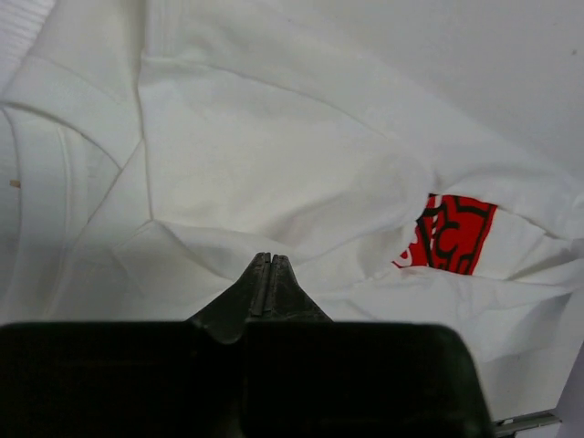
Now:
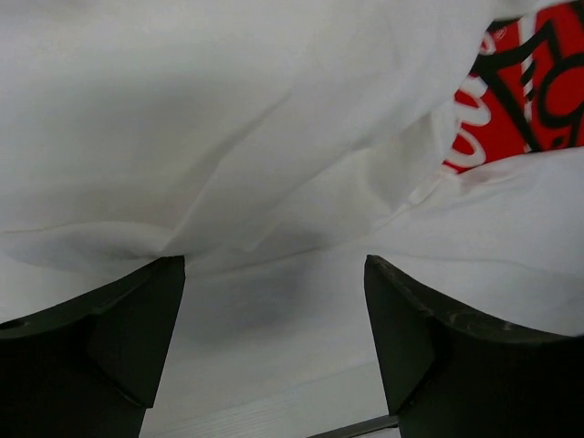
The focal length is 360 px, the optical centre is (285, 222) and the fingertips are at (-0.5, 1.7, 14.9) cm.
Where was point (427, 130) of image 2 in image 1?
[399, 235]
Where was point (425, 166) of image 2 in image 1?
[392, 256]
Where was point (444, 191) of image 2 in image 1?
[393, 275]
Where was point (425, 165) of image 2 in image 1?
[392, 255]
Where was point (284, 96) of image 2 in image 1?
[338, 195]
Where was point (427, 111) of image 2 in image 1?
[401, 226]
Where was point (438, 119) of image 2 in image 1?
[405, 231]
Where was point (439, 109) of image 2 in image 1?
[406, 226]
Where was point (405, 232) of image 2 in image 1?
[368, 293]
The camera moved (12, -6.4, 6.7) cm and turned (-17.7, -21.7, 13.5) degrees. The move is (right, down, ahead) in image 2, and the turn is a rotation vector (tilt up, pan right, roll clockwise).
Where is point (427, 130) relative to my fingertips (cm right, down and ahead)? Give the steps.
In image 1: (399, 235)
Lens distortion: small
Without the rotation = (399, 235) rotated by (17.7, 21.7, -13.5) degrees = (576, 54)
Disparity in x = 576 - 427 = 149 px
Pixels from centre = 576 - 285 = 291 px
Depth = (focal length · move right - pixels from centre · move ahead) / disparity = (360 · 12 - 291 · 6.7) / 149 = (4320 - 1949.7) / 149 = 2370.3 / 149 = 15.9 cm
Right of the camera = (x - centre x) · depth / focal length = (427 - 285) · 15.9 / 360 = 6.3 cm
Down from the camera = (y - centre y) · depth / focal length = (130 - 222) · 15.9 / 360 = -4.1 cm
Offset = (right, down, depth) - fingertips = (6.3, -4.1, 15.9) - (-0.5, 1.7, 14.9) = (6.8, -5.8, 1.0) cm
Is that point where the fingertips would close? no
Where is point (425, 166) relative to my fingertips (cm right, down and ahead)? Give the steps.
In image 1: (392, 256)
Lens distortion: small
Without the rotation = (392, 256) rotated by (17.7, 21.7, -13.5) degrees = (568, 85)
Disparity in x = 568 - 425 = 143 px
Pixels from centre = 568 - 285 = 283 px
Depth = (focal length · move right - pixels from centre · move ahead) / disparity = (360 · 12 - 283 · 6.7) / 143 = (4320 - 1896.1) / 143 = 2423.9 / 143 = 17.0 cm
Right of the camera = (x - centre x) · depth / focal length = (425 - 285) · 17.0 / 360 = 6.6 cm
Down from the camera = (y - centre y) · depth / focal length = (166 - 222) · 17.0 / 360 = -2.6 cm
Offset = (right, down, depth) - fingertips = (6.6, -2.6, 17.0) - (-0.5, 1.7, 14.9) = (7.1, -4.3, 2.1) cm
Is that point where the fingertips would close? no
